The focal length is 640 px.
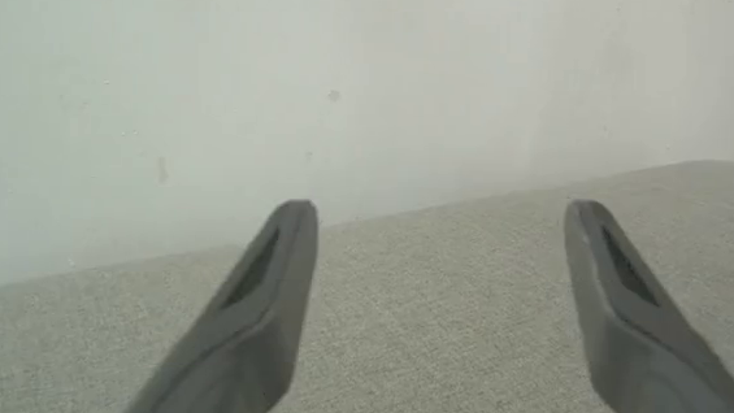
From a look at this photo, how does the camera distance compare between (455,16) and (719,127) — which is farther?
(719,127)

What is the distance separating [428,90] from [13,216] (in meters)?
0.293

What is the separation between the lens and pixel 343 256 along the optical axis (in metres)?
0.349

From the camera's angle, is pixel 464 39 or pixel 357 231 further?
pixel 464 39

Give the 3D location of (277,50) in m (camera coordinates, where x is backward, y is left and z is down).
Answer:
(-0.437, 0.061, -0.106)

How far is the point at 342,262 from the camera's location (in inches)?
13.55

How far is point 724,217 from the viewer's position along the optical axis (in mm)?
412

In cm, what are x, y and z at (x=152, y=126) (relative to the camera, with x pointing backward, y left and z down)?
(-43.1, 13.7, -5.3)

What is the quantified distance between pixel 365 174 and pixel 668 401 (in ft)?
1.533

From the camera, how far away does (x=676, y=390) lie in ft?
0.211

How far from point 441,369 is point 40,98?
0.281m

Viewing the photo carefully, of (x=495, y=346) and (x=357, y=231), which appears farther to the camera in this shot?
(x=357, y=231)

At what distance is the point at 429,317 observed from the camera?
30.3 cm

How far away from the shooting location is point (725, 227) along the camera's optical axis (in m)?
0.397

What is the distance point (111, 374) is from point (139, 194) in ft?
0.671

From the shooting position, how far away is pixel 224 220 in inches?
19.40

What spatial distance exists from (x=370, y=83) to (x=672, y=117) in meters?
0.390

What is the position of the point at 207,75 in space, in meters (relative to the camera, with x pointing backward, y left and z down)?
(-0.426, 0.103, -0.085)

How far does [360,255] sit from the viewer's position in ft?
1.155

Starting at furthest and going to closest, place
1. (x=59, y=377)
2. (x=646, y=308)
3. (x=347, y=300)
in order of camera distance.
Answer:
(x=347, y=300)
(x=59, y=377)
(x=646, y=308)

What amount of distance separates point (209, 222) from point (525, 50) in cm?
29.1

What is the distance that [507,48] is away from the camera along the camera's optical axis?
52.1 centimetres

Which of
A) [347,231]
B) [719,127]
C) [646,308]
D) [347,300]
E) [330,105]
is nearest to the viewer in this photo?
[646,308]
